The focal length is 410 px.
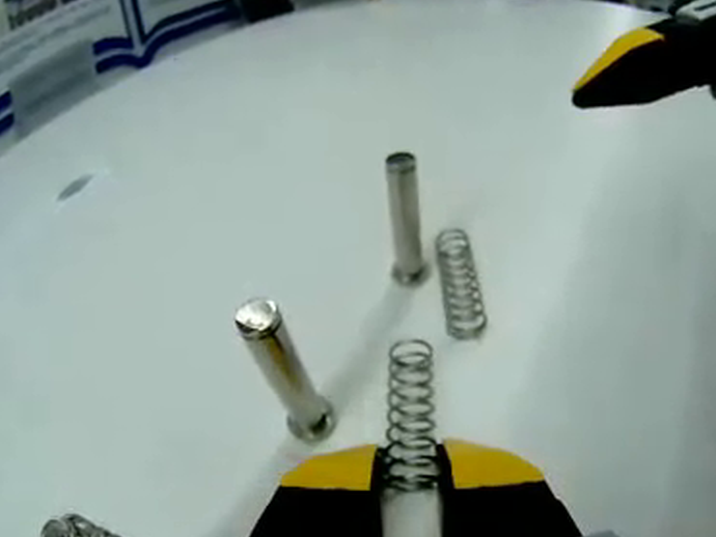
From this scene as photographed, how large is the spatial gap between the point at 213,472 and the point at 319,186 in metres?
0.178

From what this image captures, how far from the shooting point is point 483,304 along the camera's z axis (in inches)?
6.27

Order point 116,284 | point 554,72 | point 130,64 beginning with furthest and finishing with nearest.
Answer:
point 130,64 > point 554,72 > point 116,284

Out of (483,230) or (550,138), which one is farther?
(550,138)

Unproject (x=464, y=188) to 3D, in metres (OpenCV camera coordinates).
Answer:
(0.061, -0.046, 0.227)

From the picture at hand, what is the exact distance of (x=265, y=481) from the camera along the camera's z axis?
0.121 m

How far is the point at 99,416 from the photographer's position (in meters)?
0.146

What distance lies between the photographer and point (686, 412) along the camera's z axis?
0.106 m

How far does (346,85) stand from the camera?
0.400 metres

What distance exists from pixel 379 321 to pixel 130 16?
7.401 ft

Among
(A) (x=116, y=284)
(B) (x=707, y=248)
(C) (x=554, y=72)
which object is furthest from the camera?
(C) (x=554, y=72)

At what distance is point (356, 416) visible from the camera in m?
0.136

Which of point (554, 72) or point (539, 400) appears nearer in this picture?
point (539, 400)

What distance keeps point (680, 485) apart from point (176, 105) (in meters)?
0.586

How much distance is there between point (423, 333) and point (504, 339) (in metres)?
0.032

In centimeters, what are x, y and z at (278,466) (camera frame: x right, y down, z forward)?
(-2.8, 6.7, 12.5)

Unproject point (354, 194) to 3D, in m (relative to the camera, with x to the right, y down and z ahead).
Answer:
(-0.003, -0.044, 0.239)

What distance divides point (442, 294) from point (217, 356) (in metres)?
0.099

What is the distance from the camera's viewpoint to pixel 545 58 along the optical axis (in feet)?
1.401

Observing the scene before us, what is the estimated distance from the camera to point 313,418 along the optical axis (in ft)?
0.417

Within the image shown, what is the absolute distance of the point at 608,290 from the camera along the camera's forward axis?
155mm

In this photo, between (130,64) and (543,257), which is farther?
(130,64)

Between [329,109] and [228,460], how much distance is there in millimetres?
309
